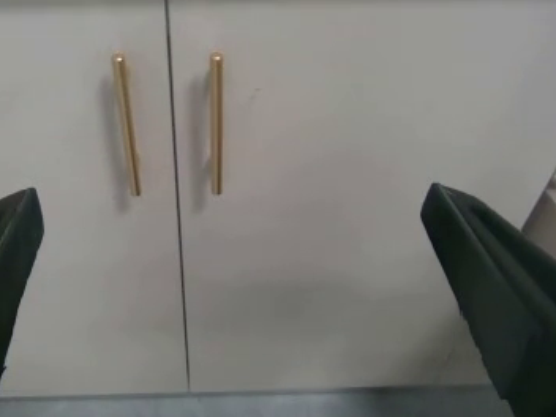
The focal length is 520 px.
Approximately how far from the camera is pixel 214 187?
0.54 metres

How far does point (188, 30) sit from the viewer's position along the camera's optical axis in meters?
0.44

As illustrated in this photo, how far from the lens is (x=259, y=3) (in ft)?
1.43

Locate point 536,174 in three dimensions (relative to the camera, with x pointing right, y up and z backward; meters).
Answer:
(0.278, 0.037, -0.616)

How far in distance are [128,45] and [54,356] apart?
0.51 m

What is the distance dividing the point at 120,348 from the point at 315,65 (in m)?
0.50

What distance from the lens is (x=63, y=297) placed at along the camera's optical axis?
65.0 centimetres

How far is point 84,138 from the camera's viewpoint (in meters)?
0.49

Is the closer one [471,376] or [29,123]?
[29,123]

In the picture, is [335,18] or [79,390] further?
[79,390]

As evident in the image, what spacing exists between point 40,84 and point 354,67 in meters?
0.28

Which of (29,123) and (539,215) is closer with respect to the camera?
(29,123)

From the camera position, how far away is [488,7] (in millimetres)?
465

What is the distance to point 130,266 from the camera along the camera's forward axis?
0.63 m

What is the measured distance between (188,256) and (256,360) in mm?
269

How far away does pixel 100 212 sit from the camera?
0.56 m

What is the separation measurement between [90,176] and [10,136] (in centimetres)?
8.9

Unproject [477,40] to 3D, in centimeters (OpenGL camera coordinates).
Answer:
(17.0, 14.6, -48.4)

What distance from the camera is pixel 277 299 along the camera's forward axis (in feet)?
2.34

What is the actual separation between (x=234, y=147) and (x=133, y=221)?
151 millimetres

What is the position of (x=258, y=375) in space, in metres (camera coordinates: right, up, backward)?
(-0.035, -0.274, -0.847)

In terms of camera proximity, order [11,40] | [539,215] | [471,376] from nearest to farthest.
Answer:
[11,40] → [539,215] → [471,376]

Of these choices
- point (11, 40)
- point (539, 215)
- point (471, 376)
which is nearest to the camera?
point (11, 40)
